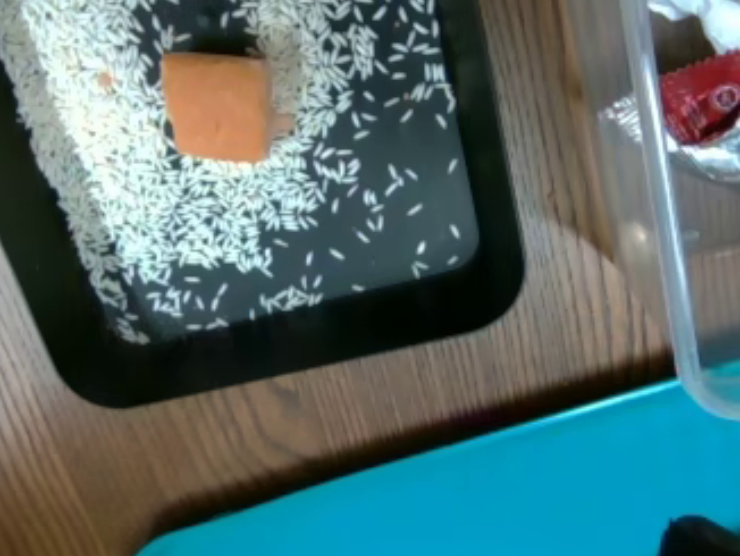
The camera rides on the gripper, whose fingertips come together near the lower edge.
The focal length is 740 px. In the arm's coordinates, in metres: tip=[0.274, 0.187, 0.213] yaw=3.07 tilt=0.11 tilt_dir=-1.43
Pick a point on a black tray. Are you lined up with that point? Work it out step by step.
Black tray: pixel (121, 373)
Where the gripper would land: (319, 183)
Offset right in the image ≈ -0.082 m
Offset up in the image ≈ -0.080 m
Image right, in the arm's axes = (cos(yaw), sin(yaw)) = (cos(3.07), sin(3.07)) = (-0.997, 0.072)
Image up, in the arm's axes = (-sin(yaw), cos(yaw)) = (-0.072, -0.997)
Move = offset right × image right + offset up × image up = -0.082 × (-0.997, 0.072) + (-0.080) × (-0.072, -0.997) = (0.088, 0.074) m
Target = tip + move = (0.274, 0.187) + (0.088, 0.074) = (0.362, 0.261) m
Length of the move = √(0.088² + 0.074²) = 0.115 m
Lined up (within 0.02 m)? 0.115 ≥ 0.02, so no
